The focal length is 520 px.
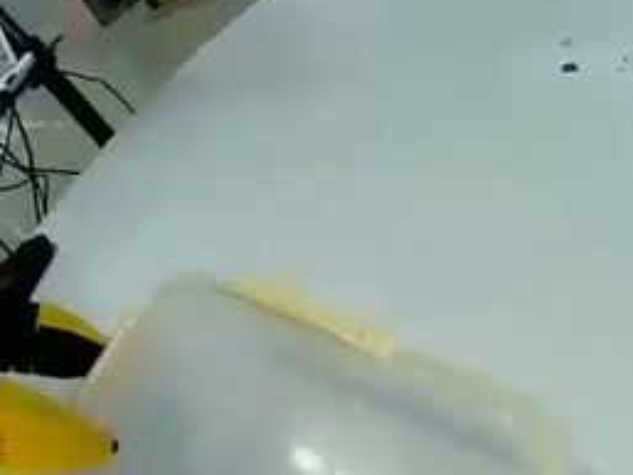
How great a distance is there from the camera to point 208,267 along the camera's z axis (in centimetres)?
33.3

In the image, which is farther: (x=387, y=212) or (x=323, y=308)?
(x=387, y=212)

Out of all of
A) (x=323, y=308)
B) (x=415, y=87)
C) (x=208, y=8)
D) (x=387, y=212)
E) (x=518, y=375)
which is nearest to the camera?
(x=518, y=375)

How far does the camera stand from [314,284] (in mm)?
275

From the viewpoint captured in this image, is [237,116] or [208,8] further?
[208,8]

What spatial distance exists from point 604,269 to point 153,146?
43.7 cm

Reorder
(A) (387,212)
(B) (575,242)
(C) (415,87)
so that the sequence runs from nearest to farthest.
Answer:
(B) (575,242) < (A) (387,212) < (C) (415,87)

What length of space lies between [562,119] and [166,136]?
0.375 meters

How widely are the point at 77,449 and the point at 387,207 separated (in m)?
0.202

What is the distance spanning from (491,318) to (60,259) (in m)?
0.410

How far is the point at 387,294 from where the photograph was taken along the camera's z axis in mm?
248

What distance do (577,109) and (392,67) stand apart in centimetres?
15.9

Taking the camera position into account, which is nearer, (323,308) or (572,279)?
(572,279)

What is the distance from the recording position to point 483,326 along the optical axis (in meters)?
0.212

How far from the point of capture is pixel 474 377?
0.651 ft

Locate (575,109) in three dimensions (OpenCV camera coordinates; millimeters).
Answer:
(149, -81, 275)

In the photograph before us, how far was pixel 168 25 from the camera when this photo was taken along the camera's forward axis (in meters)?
4.023

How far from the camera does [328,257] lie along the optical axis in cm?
28.3

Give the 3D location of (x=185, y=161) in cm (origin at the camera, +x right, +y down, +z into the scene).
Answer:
(-11.5, -6.9, 44.6)

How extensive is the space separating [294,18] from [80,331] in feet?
1.551

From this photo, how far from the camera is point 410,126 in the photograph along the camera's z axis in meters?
0.329

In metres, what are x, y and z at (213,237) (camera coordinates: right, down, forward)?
(-0.070, -0.001, 0.350)

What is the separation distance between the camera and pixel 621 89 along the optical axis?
0.268 meters
